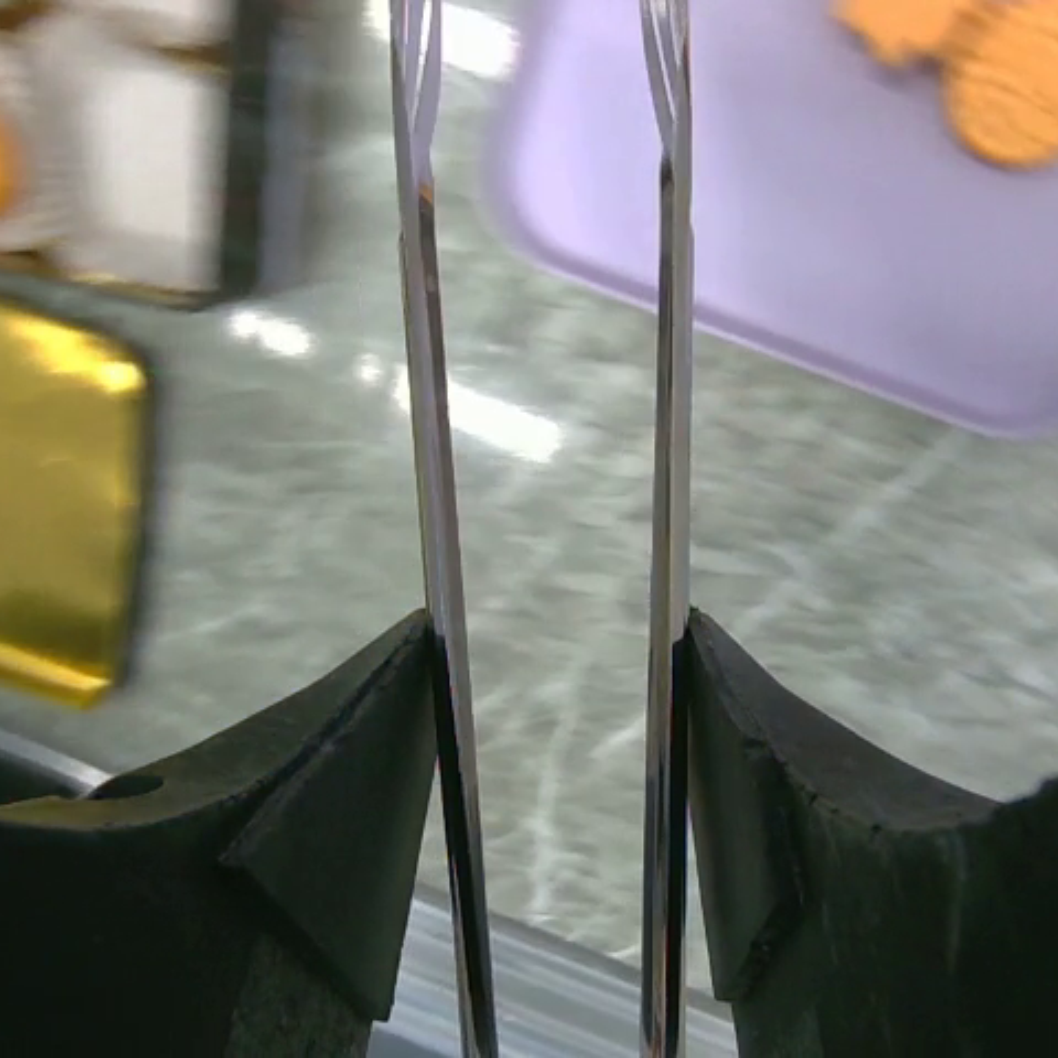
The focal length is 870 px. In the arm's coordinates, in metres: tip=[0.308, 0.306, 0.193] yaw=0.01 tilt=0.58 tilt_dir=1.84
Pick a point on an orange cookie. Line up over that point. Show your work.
Orange cookie: at (1037, 82)
Spot straight below the gripper: (660, 421)
Offset right in the image ≈ 0.110 m
Offset up in the image ≈ 0.108 m
Image right, in the arm's axes = (cos(yaw), sin(yaw)) = (cos(0.01), sin(0.01)) = (1.000, 0.010)
Image up, in the arm's axes = (-sin(yaw), cos(yaw)) = (-0.010, 1.000)
Move = offset right × image right + offset up × image up = 0.110 × (1.000, 0.010) + 0.108 × (-0.010, 1.000) = (0.109, 0.109) m
Goal = tip + move = (0.308, 0.306) + (0.109, 0.109) = (0.417, 0.415) m
Length of the move = √(0.109² + 0.109²) = 0.154 m
Lined up to begin with (within 0.02 m)? 0.154 ≥ 0.02, so no
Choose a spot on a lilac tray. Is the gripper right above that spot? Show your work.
Lilac tray: at (981, 296)
Spot straight below the gripper: (660, 421)
Offset right in the image ≈ 0.105 m
Offset up in the image ≈ 0.046 m
Image right, in the arm's axes = (cos(yaw), sin(yaw)) = (cos(0.01), sin(0.01)) = (1.000, 0.010)
Image up, in the arm's axes = (-sin(yaw), cos(yaw)) = (-0.010, 1.000)
Move = offset right × image right + offset up × image up = 0.105 × (1.000, 0.010) + 0.046 × (-0.010, 1.000) = (0.105, 0.047) m
Goal = tip + move = (0.308, 0.306) + (0.105, 0.047) = (0.413, 0.353) m
Length of the move = √(0.105² + 0.047²) = 0.115 m
Lined up (within 0.02 m)? 0.115 ≥ 0.02, so no
